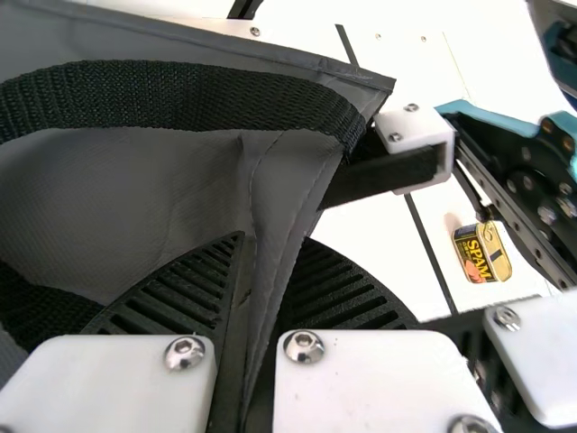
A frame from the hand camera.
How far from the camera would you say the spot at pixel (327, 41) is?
543 mm
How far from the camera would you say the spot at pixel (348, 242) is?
468 mm
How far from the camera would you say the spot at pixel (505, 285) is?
633 mm
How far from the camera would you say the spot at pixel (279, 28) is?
497 mm
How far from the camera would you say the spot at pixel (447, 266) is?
563 mm
